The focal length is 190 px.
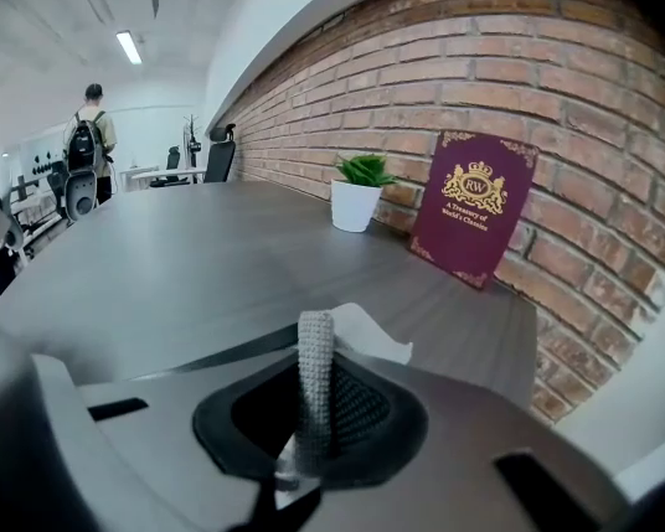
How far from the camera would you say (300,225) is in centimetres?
39.3

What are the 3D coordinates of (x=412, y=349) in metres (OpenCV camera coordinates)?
(0.073, 0.075, 0.156)

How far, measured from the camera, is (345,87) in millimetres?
446

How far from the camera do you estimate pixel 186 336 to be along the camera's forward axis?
0.125 m

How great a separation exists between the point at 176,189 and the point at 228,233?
67.6 cm

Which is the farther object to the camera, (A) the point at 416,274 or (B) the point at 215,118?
(B) the point at 215,118

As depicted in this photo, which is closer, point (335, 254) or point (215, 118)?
point (335, 254)

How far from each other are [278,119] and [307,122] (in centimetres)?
30.8

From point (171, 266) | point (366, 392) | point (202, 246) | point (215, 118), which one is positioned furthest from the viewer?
point (215, 118)

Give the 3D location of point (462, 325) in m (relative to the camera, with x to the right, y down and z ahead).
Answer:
(0.149, 0.069, 0.190)

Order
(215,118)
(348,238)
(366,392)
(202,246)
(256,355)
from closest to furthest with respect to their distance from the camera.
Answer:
(366,392) < (256,355) < (202,246) < (348,238) < (215,118)

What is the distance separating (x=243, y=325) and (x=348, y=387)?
110 mm

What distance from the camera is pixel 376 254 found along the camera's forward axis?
316mm

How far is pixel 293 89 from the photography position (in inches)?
25.32

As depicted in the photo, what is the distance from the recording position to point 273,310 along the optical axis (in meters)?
0.172

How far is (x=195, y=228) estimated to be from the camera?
12.00 inches

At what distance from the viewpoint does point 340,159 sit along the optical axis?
546mm

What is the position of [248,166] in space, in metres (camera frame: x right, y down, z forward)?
(-0.657, -0.792, 1.283)

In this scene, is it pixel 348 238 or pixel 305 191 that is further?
pixel 305 191

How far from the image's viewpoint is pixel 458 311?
211 millimetres

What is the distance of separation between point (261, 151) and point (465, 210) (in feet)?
4.011

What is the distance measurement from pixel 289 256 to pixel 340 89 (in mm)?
590

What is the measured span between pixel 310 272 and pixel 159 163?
17.206 feet
